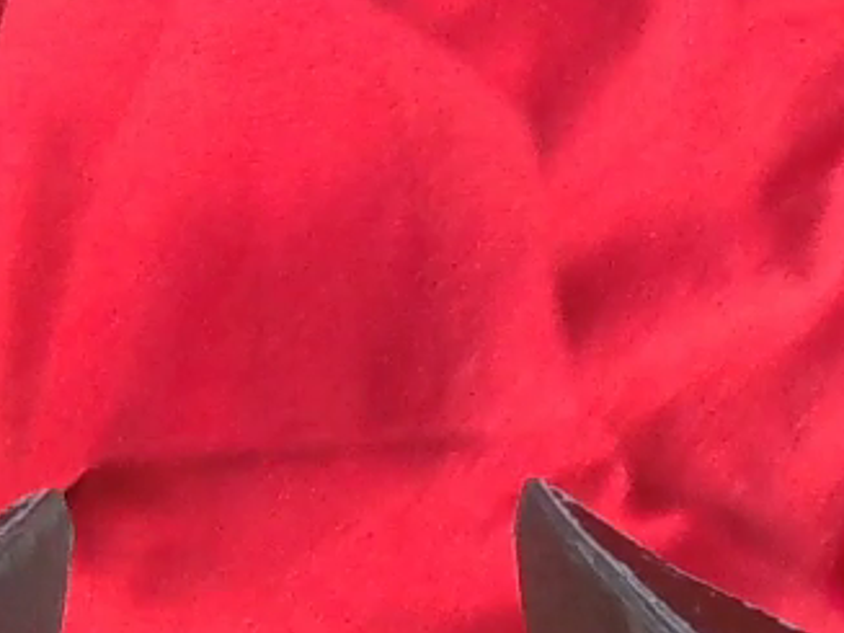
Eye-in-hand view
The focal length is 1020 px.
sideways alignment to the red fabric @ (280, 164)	0.002 meters to the left.
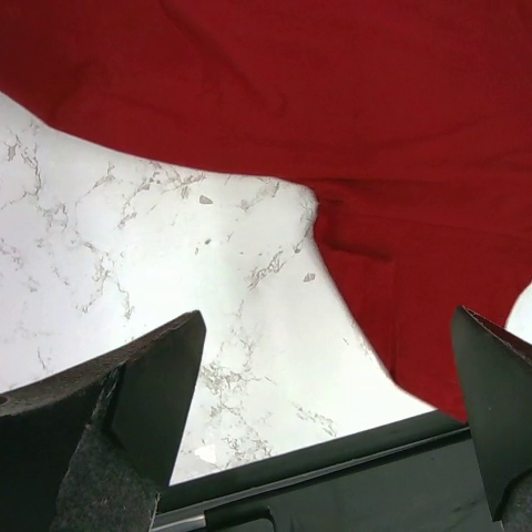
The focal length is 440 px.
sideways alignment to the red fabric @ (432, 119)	0.092 meters to the right.
